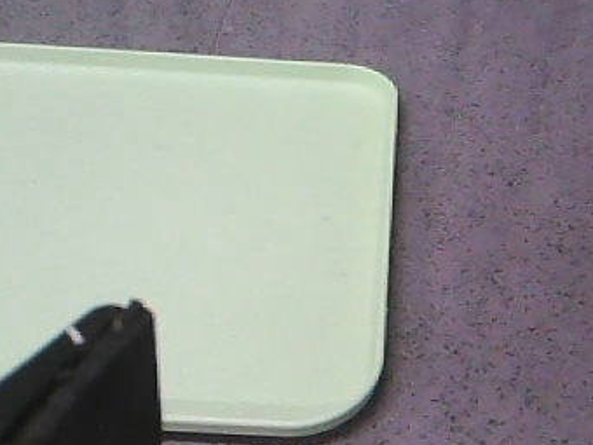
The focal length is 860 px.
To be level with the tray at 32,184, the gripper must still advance 11.7in.
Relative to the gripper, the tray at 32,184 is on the left.
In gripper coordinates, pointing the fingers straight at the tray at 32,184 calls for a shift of 7.4in to the left and 4.3in down.
